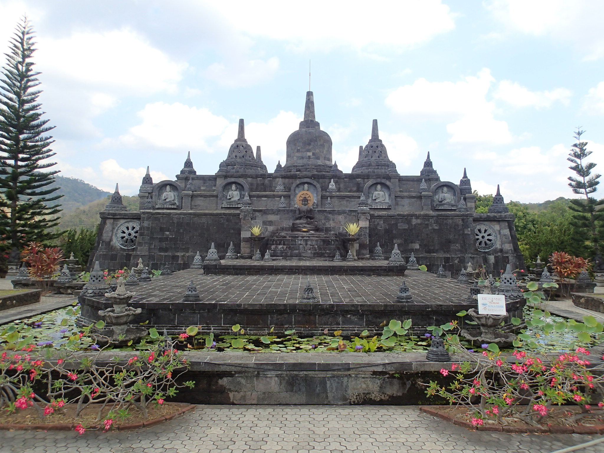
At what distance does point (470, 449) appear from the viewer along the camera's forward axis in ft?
11.5

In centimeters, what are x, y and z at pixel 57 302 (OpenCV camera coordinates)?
(-688, 215, 1041)

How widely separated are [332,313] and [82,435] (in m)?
4.46

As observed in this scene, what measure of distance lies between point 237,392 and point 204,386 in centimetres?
43

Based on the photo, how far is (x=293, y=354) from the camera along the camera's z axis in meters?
5.18

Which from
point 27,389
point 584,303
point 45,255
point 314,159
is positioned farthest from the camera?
point 314,159

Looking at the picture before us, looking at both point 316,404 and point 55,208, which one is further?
point 55,208

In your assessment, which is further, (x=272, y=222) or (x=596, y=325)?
(x=272, y=222)

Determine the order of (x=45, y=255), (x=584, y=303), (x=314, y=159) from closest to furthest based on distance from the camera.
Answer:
(x=584, y=303) < (x=45, y=255) < (x=314, y=159)

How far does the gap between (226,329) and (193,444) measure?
11.8ft

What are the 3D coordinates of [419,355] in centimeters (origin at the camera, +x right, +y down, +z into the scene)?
(161, 176, 505)

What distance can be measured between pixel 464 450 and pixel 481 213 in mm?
16638

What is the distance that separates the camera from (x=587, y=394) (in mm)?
4176

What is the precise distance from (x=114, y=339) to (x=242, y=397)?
2952 millimetres

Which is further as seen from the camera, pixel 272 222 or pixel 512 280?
pixel 272 222

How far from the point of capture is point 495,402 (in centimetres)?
384

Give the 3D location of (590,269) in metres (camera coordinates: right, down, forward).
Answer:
(14.15, 2.12, 18.12)

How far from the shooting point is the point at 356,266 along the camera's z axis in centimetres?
1254

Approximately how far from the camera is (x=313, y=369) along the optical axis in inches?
183

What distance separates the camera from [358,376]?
4656mm

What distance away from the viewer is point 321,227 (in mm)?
17000

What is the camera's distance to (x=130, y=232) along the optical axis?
18.3m

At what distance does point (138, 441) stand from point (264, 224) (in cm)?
1335
